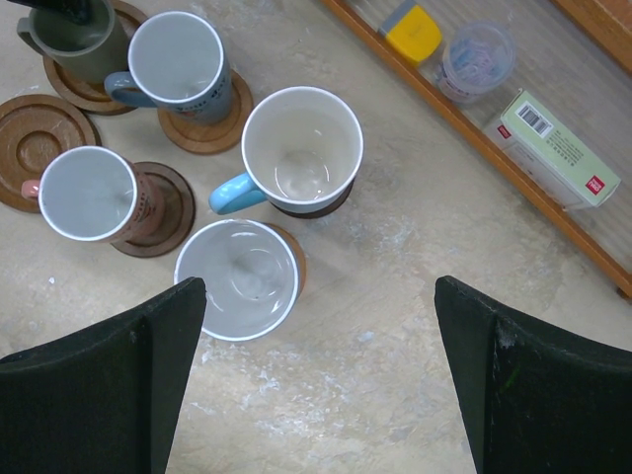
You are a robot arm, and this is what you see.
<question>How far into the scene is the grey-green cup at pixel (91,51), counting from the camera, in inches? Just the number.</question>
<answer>12.1</answer>
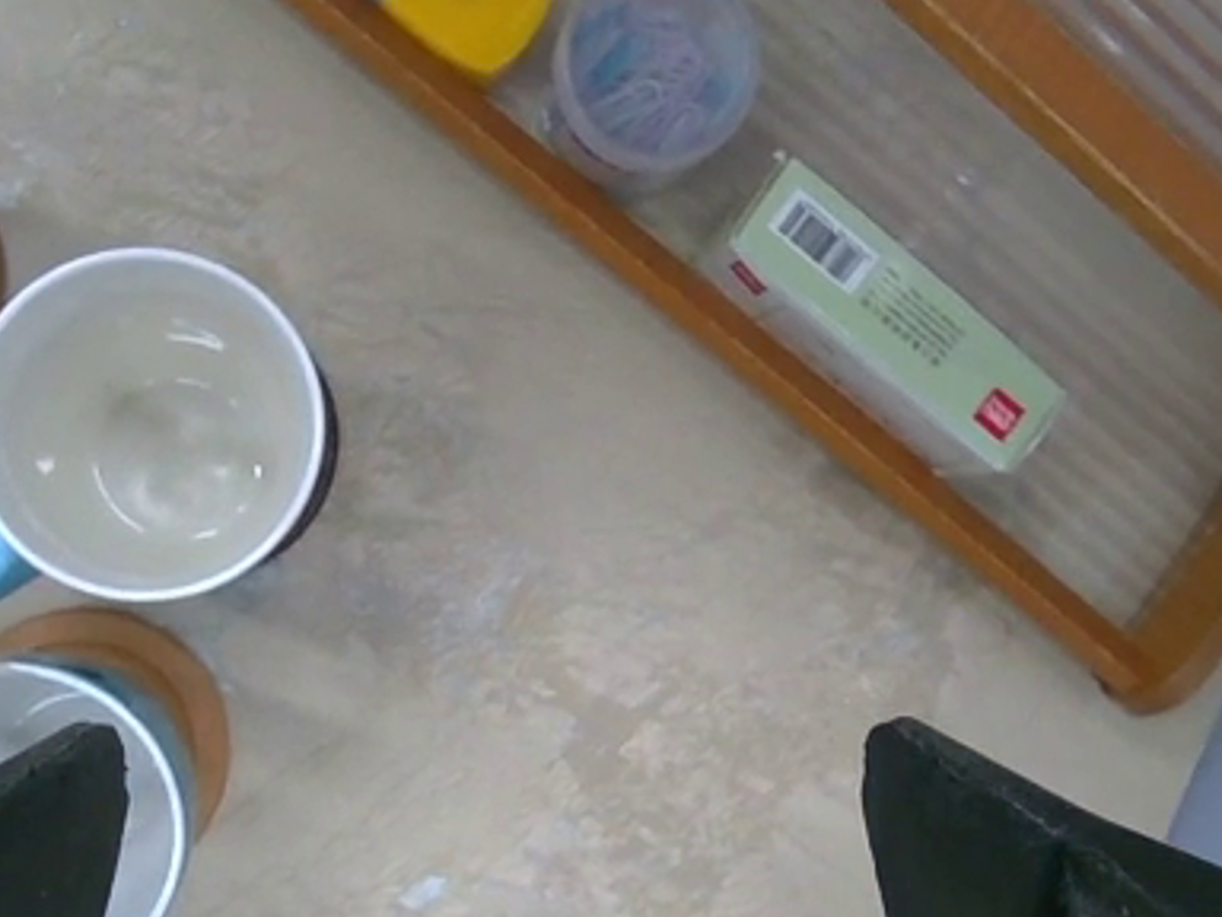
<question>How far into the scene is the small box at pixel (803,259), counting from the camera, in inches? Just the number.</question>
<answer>14.6</answer>
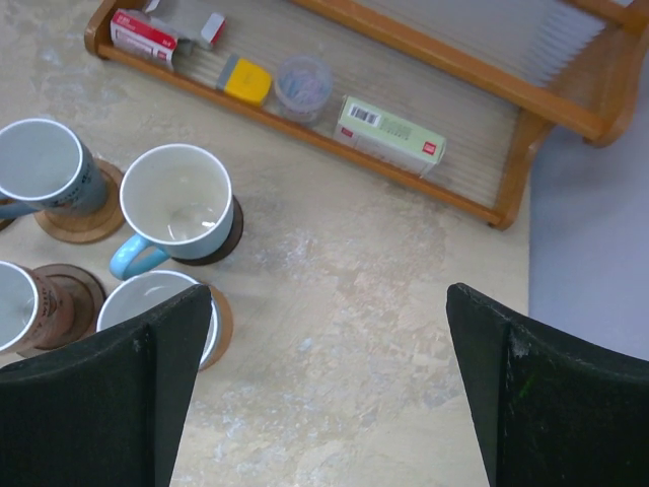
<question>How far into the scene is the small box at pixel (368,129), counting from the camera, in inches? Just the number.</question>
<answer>16.0</answer>
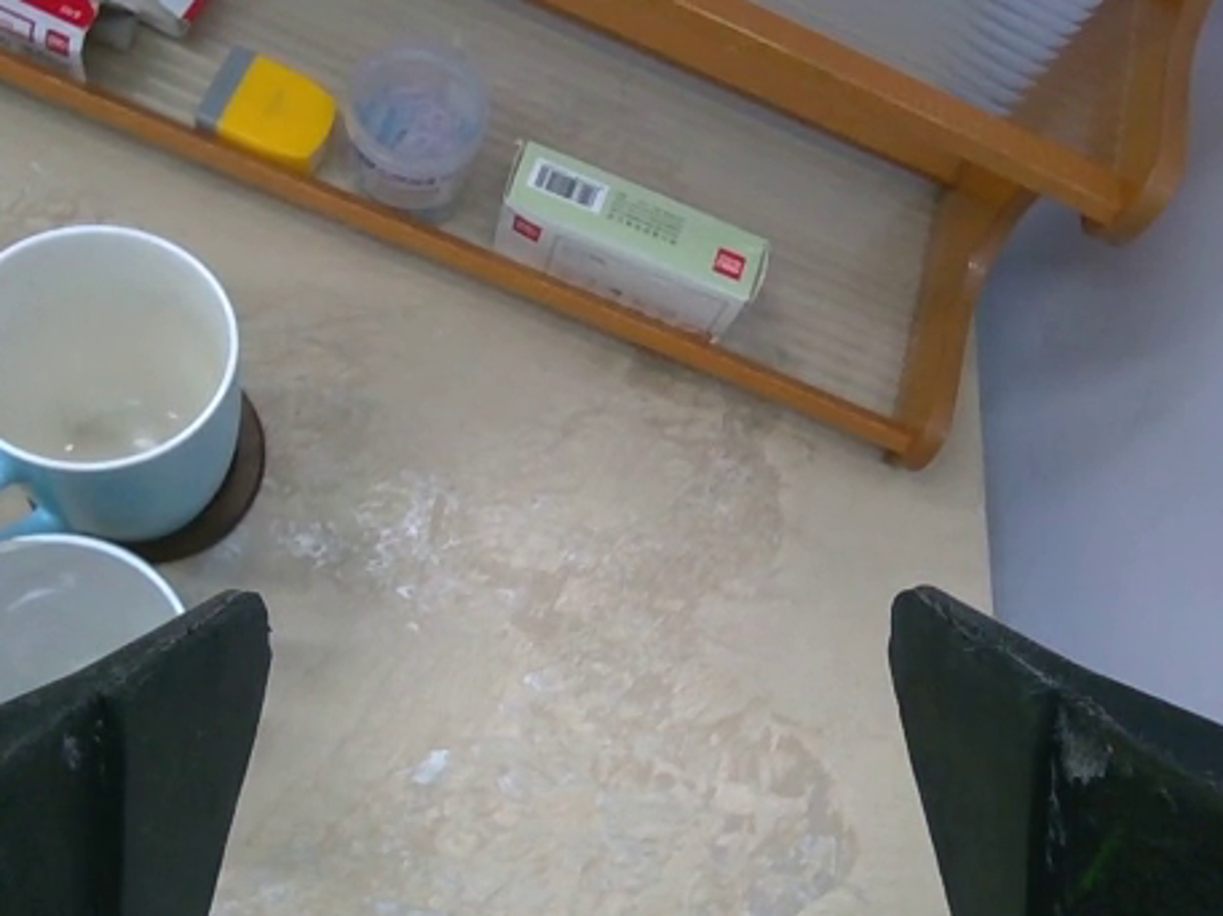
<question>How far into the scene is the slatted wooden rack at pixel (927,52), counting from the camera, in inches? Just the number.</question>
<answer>20.0</answer>
